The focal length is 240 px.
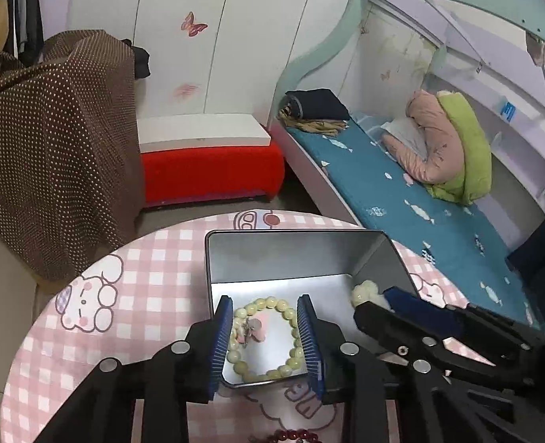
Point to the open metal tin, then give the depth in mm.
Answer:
(289, 257), 189 mm

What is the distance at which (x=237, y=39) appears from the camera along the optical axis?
38.63 inches

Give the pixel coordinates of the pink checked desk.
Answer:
[147,277]

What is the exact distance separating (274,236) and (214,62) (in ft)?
4.04

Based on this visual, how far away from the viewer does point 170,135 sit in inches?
39.27

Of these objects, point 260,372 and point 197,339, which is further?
point 260,372

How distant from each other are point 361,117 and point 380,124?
0.14 meters

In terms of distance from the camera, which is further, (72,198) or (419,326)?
(72,198)

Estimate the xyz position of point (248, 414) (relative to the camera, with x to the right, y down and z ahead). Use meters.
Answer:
(-0.016, 0.133, 0.131)

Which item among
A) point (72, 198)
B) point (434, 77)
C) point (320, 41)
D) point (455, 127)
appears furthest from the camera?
point (434, 77)

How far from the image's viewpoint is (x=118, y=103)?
57.3cm

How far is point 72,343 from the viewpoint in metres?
0.13

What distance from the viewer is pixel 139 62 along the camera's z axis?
76.2 cm

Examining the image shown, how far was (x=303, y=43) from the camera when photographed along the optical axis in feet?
3.57

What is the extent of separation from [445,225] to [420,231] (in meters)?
0.24

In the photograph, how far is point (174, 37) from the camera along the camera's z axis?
0.86 m

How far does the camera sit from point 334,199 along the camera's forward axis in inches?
36.76

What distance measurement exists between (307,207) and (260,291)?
125.0cm

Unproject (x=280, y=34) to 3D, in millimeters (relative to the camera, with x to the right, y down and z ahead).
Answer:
(46, -989, 1021)
